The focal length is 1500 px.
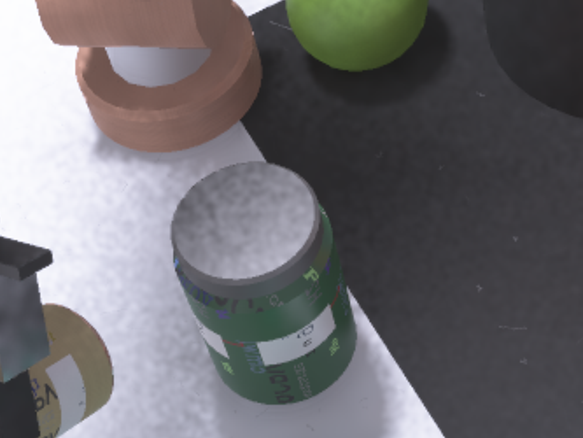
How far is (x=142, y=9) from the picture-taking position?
76.8 centimetres

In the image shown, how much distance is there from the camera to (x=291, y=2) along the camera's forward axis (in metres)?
0.825

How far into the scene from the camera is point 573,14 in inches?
29.34

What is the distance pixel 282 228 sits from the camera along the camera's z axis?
2.174 ft

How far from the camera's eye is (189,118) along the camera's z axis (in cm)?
82.1

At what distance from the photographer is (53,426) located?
62.7 centimetres

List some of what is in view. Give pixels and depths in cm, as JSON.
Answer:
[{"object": "jar", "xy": [265, 282], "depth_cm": 65.2}]
